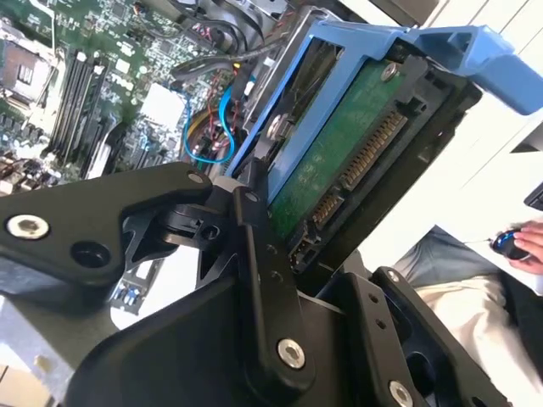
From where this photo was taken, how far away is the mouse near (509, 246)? It's about 66.8 centimetres away.
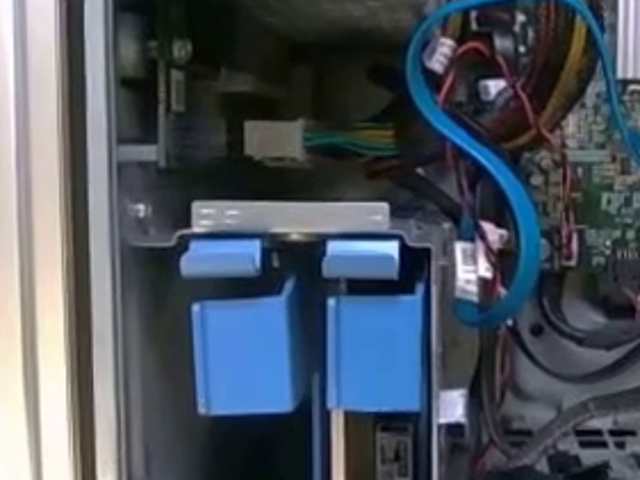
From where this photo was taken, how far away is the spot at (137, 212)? It's about 21.3 centimetres away.
